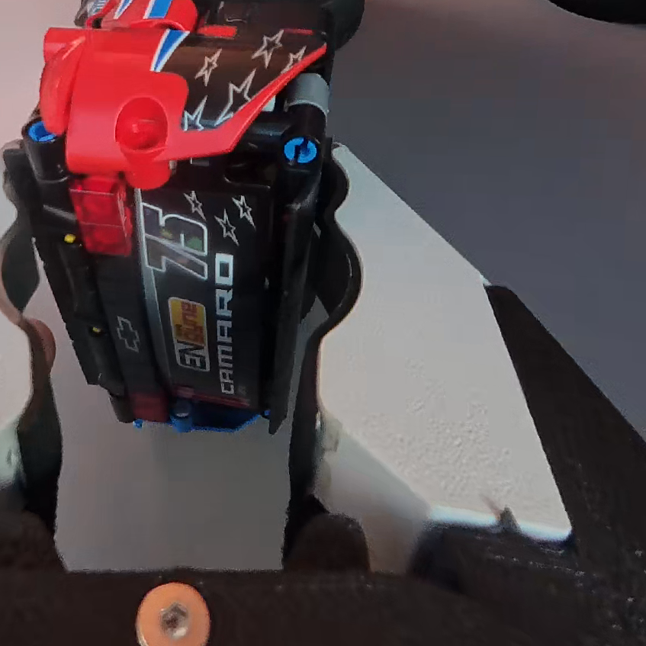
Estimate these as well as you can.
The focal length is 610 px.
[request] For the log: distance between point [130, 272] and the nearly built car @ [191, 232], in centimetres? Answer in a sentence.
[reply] The estimated distance from the nearly built car @ [191, 232] to point [130, 272] is 1.7 cm.
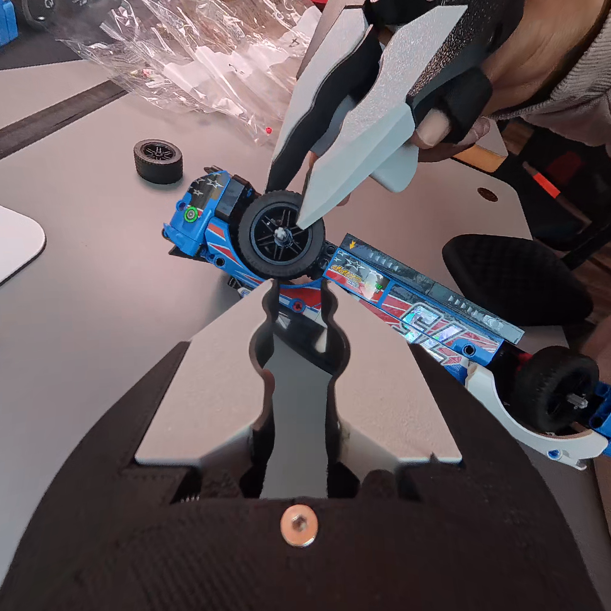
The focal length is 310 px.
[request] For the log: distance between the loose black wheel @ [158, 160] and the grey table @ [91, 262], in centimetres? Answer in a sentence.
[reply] The estimated distance from the grey table @ [91, 262] to the loose black wheel @ [158, 160] is 12.2 cm.
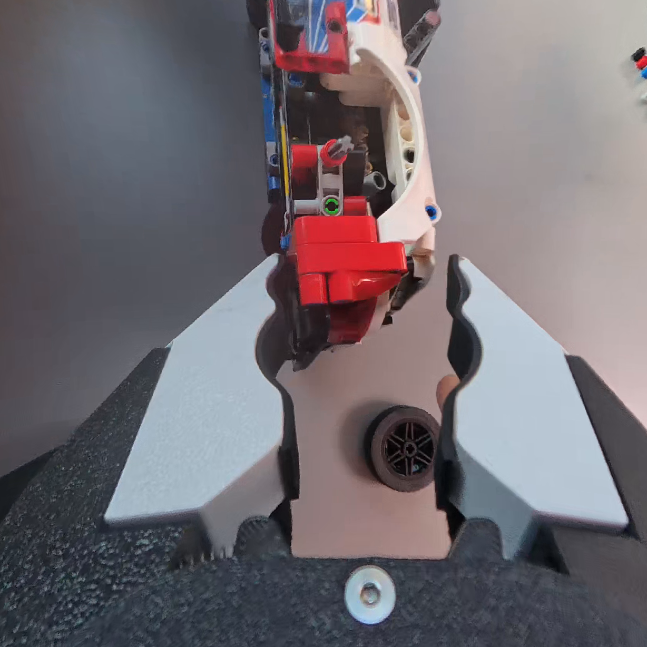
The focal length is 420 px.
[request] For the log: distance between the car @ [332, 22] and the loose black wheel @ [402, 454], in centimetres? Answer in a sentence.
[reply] The estimated distance from the loose black wheel @ [402, 454] to the car @ [332, 22] is 19.2 cm.
